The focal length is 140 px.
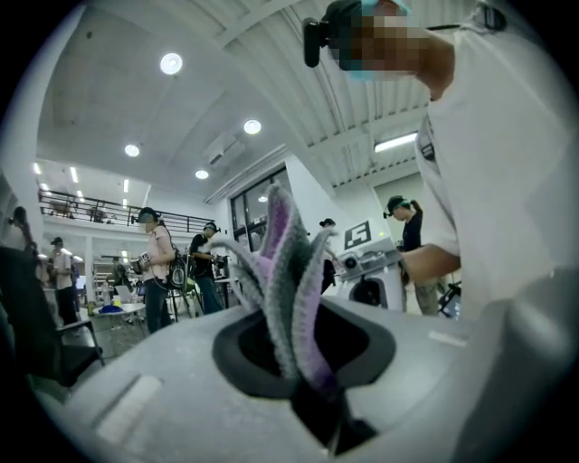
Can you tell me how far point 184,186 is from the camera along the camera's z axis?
17.183 ft

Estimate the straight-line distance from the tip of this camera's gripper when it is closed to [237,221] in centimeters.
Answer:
680.5

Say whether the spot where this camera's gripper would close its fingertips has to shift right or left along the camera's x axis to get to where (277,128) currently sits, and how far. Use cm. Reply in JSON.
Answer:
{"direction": "left", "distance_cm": 24.9}

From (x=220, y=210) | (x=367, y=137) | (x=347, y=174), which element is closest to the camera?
(x=367, y=137)

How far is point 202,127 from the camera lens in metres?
3.528

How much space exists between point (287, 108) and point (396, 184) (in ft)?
11.593

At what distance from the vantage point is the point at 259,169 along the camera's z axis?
17.239ft

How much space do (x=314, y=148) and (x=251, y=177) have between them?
398.5 cm

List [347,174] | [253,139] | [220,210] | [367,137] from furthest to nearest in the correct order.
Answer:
[220,210] → [253,139] → [347,174] → [367,137]

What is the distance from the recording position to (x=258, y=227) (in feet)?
18.487

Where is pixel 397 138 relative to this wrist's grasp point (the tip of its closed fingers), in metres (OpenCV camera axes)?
(1.657, -1.557, 1.593)

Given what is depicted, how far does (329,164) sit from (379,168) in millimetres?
1757

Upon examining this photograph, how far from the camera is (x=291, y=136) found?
162.1cm

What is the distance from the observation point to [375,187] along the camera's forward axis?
11.582 ft

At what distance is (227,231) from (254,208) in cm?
170.9

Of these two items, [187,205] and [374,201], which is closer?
[374,201]

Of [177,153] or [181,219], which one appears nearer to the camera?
[177,153]

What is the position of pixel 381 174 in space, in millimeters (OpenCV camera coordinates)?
(2430, -1574, 3419)

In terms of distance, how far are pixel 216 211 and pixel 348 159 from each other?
21.461ft

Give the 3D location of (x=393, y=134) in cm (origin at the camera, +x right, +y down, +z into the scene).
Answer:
(189.5, -186.3, 200.5)

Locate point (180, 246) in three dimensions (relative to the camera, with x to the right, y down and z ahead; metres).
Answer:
(-4.789, 0.697, 4.624)

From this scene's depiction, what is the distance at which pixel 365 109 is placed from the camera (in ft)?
4.926

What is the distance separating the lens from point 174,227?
4.561 m

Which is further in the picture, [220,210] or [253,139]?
[220,210]

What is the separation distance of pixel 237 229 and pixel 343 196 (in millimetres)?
4825

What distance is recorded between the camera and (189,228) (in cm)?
520.6
